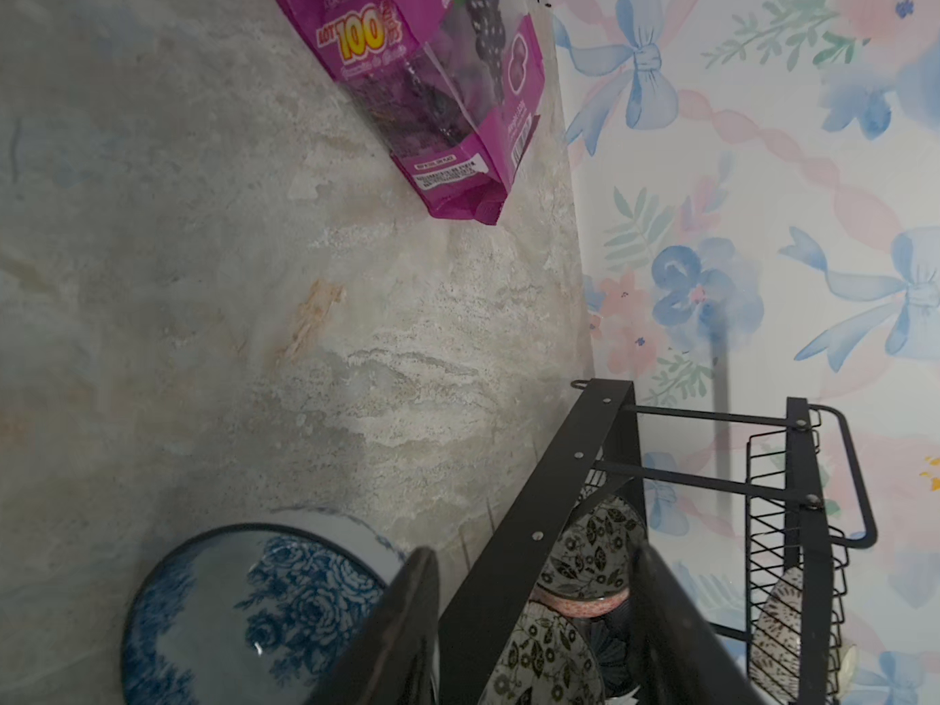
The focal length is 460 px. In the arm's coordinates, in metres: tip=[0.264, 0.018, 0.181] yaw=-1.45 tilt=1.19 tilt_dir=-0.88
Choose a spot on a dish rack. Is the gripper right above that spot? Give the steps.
Dish rack: pixel (680, 663)
Spot straight below the gripper: (120, 465)
Error right in the picture ≈ -0.019 m, ignoring height (the point only appears right of the landing spot because of the viewpoint)
Error up in the picture ≈ 0.001 m
Picture right, in the arm's axes = (cos(yaw), sin(yaw)) = (cos(-1.45), sin(-1.45)) = (0.121, -0.993)
Picture up, in the arm's axes = (-sin(yaw), cos(yaw)) = (0.993, 0.121)
Move = error right · picture right + error up · picture up = -0.019 · (0.121, -0.993) + 0.001 · (0.993, 0.121) = (-0.001, 0.019) m
New position = tip + move = (0.264, 0.018) + (-0.001, 0.019) = (0.263, 0.037) m
Length of the move = √((-0.001)² + 0.019²) = 0.019 m
Lined up (within 0.02 m)? 0.019 < 0.02, so yes
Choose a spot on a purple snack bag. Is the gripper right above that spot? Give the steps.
Purple snack bag: pixel (404, 18)
Spot straight below the gripper: (120, 465)
Error right in the picture ≈ 0.072 m
Error up in the picture ≈ 0.184 m
Picture right, in the arm's axes = (cos(yaw), sin(yaw)) = (cos(-1.45), sin(-1.45)) = (0.121, -0.993)
Picture up, in the arm's axes = (-sin(yaw), cos(yaw)) = (0.993, 0.121)
Move = error right · picture right + error up · picture up = 0.072 · (0.121, -0.993) + 0.184 · (0.993, 0.121) = (0.191, -0.049) m
New position = tip + move = (0.264, 0.018) + (0.191, -0.049) = (0.455, -0.031) m
Length of the move = √(0.191² + (-0.049)²) = 0.197 m
Lined up (within 0.02 m)? 0.197 ≥ 0.02, so no
